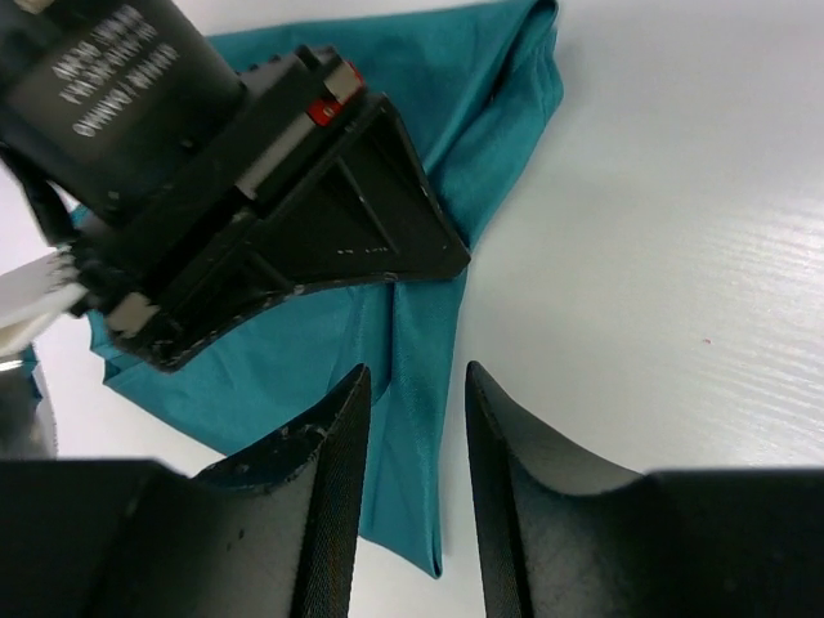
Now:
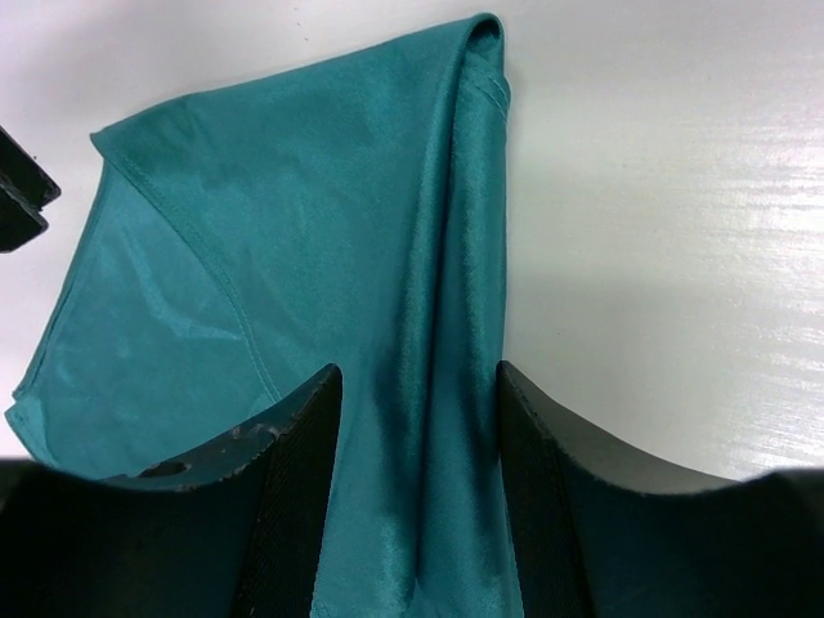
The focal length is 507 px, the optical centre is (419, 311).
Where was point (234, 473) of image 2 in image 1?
on the gripper
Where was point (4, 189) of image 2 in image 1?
moved
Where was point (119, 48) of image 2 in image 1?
out of view
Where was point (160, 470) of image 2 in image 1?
on the gripper
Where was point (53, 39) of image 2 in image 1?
out of view
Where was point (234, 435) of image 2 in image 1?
on the gripper
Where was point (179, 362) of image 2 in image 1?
hidden
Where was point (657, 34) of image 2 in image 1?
out of view
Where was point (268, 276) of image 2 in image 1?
hidden
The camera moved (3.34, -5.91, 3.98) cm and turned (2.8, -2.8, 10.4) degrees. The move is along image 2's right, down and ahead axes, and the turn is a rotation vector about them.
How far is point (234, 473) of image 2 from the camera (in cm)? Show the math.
Match in image 1: it moves with the camera, so can't triangulate
Depth: about 7.3 cm
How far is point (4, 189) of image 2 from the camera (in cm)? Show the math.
Match in image 1: it moved, so can't triangulate
Depth: about 11.7 cm
